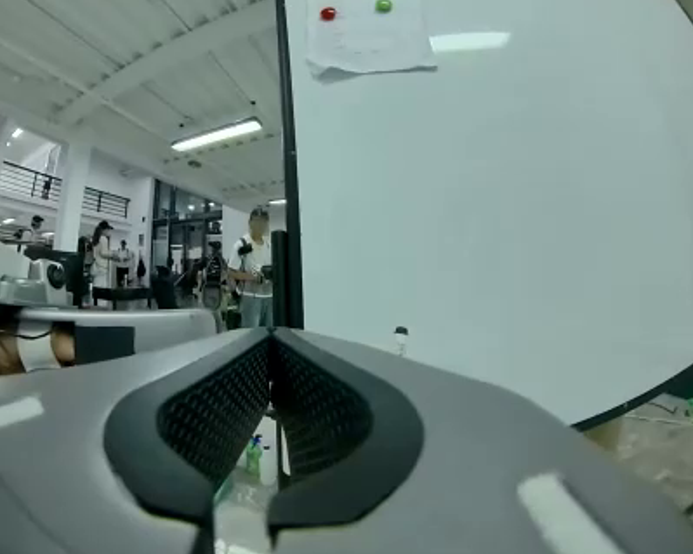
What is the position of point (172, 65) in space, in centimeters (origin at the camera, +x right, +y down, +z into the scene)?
(-109.5, -136.7, 109.4)

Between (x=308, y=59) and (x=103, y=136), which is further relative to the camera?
(x=103, y=136)

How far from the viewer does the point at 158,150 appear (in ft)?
7.37

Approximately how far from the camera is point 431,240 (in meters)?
0.32

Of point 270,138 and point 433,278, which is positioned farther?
point 270,138

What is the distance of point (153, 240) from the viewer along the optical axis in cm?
266.9

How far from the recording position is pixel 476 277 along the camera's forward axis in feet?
1.03

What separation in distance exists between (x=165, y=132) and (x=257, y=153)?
107.0cm

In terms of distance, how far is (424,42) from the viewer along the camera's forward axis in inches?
11.54

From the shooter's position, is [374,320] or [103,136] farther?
[103,136]

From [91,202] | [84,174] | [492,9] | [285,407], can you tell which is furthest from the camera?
[91,202]

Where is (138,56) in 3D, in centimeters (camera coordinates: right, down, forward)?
(-142.5, -152.3, 103.2)

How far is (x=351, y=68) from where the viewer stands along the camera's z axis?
0.30 m

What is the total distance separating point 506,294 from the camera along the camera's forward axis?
0.31 meters

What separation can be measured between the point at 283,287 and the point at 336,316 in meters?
0.07

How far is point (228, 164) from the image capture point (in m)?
2.63

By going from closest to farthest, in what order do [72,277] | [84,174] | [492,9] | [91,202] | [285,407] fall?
[285,407]
[492,9]
[72,277]
[84,174]
[91,202]

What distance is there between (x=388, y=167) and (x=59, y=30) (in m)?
2.29

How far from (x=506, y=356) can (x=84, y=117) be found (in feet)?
10.57

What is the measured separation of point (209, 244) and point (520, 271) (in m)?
3.11

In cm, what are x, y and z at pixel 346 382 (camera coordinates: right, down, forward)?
(0.1, 3.2, 8.2)

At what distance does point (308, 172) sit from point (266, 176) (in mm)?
2941

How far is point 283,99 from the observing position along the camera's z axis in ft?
1.03
